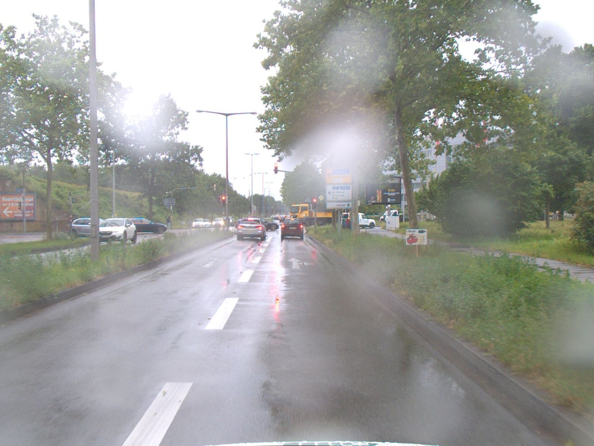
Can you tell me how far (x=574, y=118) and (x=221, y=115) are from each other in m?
40.4

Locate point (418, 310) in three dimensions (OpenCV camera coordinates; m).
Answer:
(1.92, 1.32, 9.52)

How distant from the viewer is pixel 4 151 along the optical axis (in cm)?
3488

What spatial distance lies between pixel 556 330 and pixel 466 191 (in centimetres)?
2978

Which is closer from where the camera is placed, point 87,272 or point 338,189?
point 87,272

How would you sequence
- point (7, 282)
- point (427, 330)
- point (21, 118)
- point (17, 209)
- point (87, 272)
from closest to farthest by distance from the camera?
point (427, 330)
point (7, 282)
point (87, 272)
point (21, 118)
point (17, 209)

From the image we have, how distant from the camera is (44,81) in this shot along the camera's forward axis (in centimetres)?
3179

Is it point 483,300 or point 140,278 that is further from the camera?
point 140,278

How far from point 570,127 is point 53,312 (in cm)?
7046

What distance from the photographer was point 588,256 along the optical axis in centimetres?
1993

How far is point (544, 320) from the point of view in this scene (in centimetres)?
604

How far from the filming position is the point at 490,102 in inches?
719

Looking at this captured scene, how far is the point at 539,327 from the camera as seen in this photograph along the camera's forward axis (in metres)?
6.02

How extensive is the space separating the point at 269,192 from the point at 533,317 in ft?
129

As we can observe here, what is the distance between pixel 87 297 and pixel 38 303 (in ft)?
5.96

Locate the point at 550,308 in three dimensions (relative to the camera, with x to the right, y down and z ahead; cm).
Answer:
(250, 80, 590)

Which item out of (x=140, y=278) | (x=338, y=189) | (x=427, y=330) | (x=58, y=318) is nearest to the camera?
(x=427, y=330)

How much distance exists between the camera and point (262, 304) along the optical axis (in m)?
10.7

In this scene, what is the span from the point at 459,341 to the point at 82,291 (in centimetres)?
771

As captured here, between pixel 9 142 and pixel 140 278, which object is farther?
pixel 9 142

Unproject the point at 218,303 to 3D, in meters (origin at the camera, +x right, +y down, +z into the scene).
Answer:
(-1.41, 1.38, 10.87)

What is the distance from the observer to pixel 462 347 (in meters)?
6.97

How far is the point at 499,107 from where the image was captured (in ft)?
54.9
